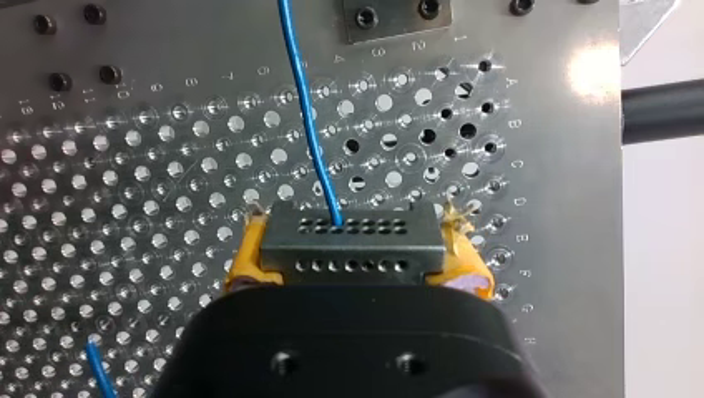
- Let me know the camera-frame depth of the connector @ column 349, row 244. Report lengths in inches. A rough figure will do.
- Approximately 5 in
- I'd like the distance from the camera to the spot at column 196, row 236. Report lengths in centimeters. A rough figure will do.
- Approximately 29 cm
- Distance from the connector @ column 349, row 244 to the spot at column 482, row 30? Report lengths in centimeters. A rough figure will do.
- Approximately 17 cm
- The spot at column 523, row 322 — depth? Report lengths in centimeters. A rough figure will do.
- Approximately 28 cm
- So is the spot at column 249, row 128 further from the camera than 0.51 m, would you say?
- No
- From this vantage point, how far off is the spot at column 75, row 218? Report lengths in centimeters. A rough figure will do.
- Approximately 30 cm
